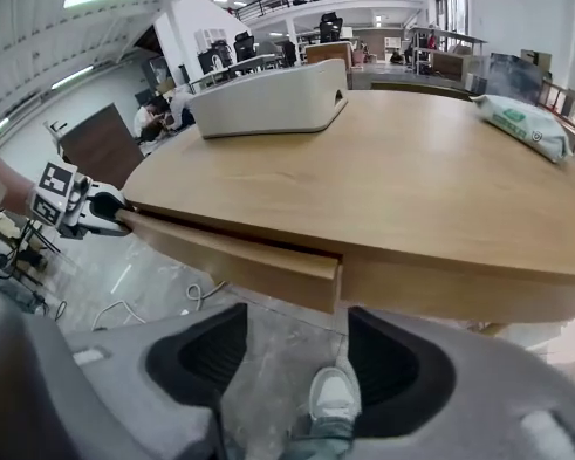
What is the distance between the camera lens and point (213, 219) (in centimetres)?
15.3

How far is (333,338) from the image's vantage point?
17.64 inches

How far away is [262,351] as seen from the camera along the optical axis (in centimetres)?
46.2

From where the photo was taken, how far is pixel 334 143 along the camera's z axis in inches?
7.67

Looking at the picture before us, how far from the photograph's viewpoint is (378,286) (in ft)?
0.454

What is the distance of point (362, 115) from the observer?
9.74 inches

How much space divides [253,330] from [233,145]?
0.510 meters

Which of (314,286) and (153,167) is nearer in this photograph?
(314,286)

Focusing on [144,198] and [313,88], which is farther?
[144,198]

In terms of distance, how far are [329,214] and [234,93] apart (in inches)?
9.46

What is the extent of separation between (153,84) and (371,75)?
18.668ft

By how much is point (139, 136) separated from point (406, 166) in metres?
4.366

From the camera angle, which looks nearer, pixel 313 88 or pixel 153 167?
pixel 313 88

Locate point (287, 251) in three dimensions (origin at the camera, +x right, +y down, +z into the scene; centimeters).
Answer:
(0.0, 1.6, 13.1)

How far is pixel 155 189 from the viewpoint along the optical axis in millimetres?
226

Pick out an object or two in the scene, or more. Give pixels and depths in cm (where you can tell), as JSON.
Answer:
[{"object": "packet", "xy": [518, 125]}, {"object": "white tray-like box", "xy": [267, 100], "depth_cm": 20.9}]

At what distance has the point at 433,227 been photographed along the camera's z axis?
98mm

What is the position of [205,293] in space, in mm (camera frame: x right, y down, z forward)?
(-308, 240, 621)
